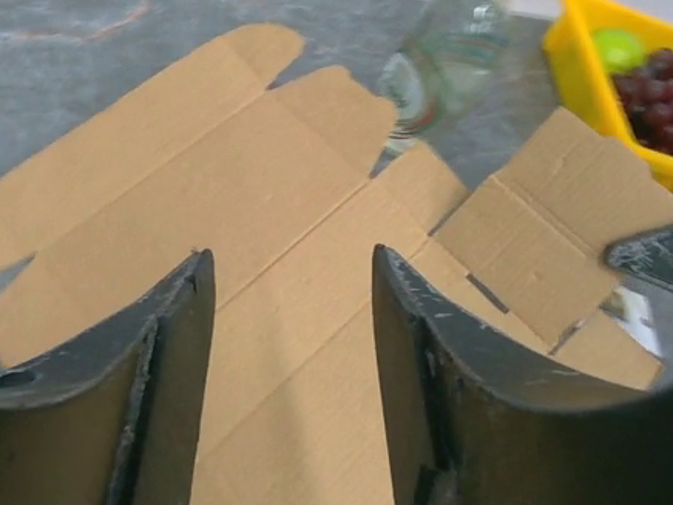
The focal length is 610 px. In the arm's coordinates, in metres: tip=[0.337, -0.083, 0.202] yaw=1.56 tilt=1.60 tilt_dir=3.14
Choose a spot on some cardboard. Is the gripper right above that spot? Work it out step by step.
Cardboard: pixel (223, 162)
Going straight down, the gripper lands at: (177, 483)
Gap right in the image ~ 0.003 m
Gap up in the image ~ 0.189 m
Image right, in the arm's axes = (cos(yaw), sin(yaw)) = (cos(1.56), sin(1.56)) = (0.011, 1.000)
Image up, in the arm's axes = (-sin(yaw), cos(yaw)) = (-1.000, 0.011)
Move = gap right * image right + gap up * image up = 0.003 * (0.011, 1.000) + 0.189 * (-1.000, 0.011) = (-0.189, 0.005) m
Target = tip + move = (0.337, -0.083) + (-0.189, 0.005) = (0.148, -0.078) m
Length of the move = sqrt((-0.189)**2 + 0.005**2) = 0.189 m
Lined up (within 0.02 m)? 0.189 >= 0.02, so no
